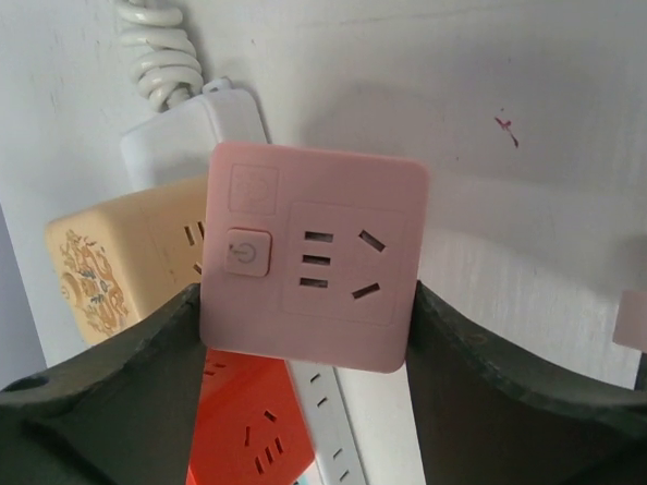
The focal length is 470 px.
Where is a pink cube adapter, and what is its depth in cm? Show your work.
Position in the image: (315, 219)
Endpoints: (205, 242), (418, 268)
Size in the image = √((418 - 205)² + (268 - 242)²) = 215 px
Real size ≈ 5.7 cm
Depth = focal length × real size / size in the image = 470 × 5.7 / 215 = 12.5 cm
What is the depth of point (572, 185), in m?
0.146
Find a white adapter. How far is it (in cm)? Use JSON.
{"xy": [167, 146], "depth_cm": 22.0}
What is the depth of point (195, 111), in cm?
20.3
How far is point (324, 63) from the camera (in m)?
0.188
